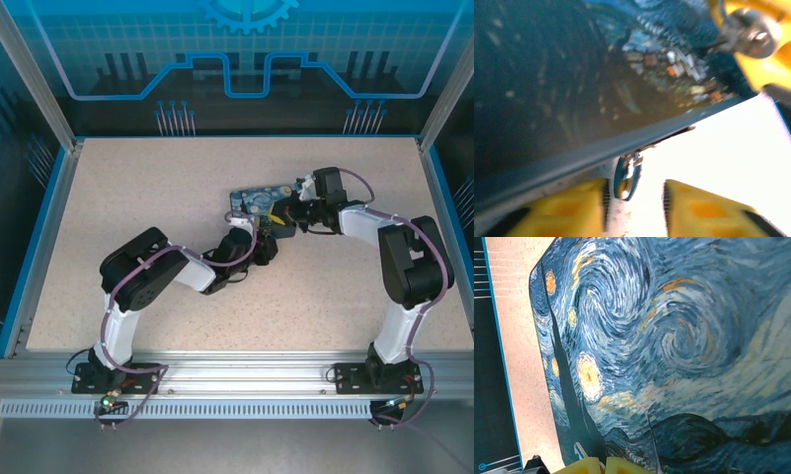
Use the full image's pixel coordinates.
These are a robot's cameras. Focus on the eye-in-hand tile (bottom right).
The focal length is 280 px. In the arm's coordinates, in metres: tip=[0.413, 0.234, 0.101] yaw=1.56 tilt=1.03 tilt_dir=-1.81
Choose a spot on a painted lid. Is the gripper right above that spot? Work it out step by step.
Painted lid: at (691, 338)
Going straight down, the gripper lands at: (645, 456)
Offset right in the image ≈ 0.018 m
Offset up in the image ≈ 0.045 m
Image right, in the arm's axes = (cos(yaw), sin(yaw)) = (cos(1.56), sin(1.56)) = (0.011, 1.000)
Image up, in the arm's axes = (-sin(yaw), cos(yaw)) = (-1.000, 0.011)
Move = offset right × image right + offset up × image up = 0.018 × (0.011, 1.000) + 0.045 × (-1.000, 0.011) = (-0.045, 0.018) m
New position = tip + move = (0.413, 0.234) + (-0.045, 0.018) = (0.368, 0.252) m
Length of the move = √((-0.045)² + 0.018²) = 0.048 m
Lined up (within 0.02 m)? 0.048 ≥ 0.02, so no
